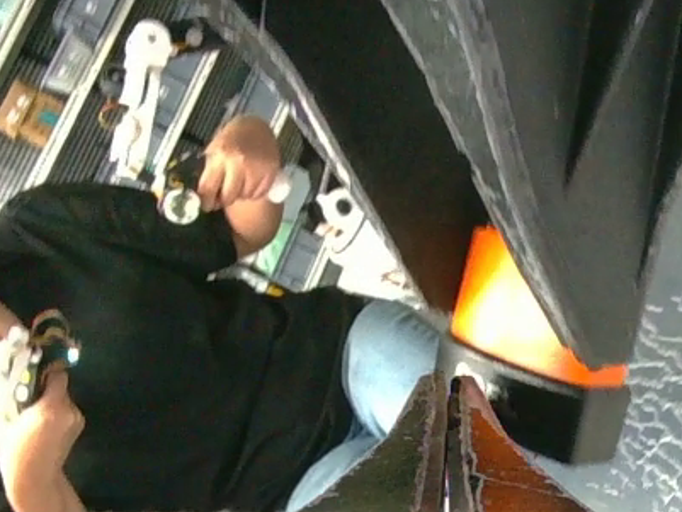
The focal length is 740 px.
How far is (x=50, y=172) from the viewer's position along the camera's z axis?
130.01 inches

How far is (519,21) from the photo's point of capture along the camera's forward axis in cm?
9.7

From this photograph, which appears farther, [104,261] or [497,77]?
[104,261]

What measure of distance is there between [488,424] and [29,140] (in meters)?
3.47

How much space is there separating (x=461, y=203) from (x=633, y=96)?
5.3 centimetres

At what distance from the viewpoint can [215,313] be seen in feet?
3.29

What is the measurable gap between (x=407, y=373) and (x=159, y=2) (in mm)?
2902

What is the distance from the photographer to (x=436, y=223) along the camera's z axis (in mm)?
162

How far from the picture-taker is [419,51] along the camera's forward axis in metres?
0.10

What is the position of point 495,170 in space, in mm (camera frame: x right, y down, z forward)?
(23, -13, 108)

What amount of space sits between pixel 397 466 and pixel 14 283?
94.9 cm

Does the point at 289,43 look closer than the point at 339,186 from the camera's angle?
Yes

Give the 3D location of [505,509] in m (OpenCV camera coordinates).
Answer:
(0.018, 0.028, 0.077)

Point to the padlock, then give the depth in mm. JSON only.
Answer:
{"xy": [514, 313], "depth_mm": 143}

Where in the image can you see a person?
(84, 330)

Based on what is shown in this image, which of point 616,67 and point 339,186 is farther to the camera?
point 339,186

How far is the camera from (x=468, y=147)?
0.11 meters

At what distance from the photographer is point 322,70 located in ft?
0.47

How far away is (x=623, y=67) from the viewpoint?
0.11 meters
